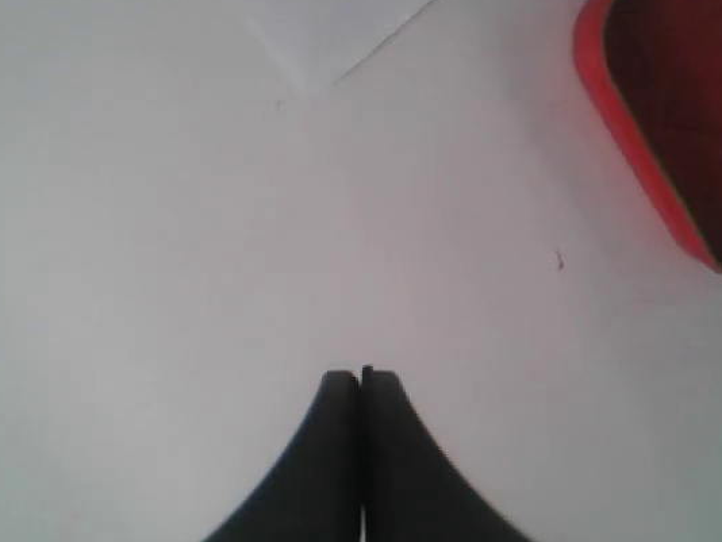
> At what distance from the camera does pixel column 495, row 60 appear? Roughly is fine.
Maybe 24 centimetres.
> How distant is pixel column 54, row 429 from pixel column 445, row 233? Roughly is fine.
Around 16 centimetres.
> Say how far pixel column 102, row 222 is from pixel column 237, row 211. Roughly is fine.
Approximately 5 centimetres.
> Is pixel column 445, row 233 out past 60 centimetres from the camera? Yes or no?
No.
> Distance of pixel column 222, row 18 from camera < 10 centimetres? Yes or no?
No.
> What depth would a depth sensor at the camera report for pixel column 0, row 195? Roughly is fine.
Depth: 22 centimetres.
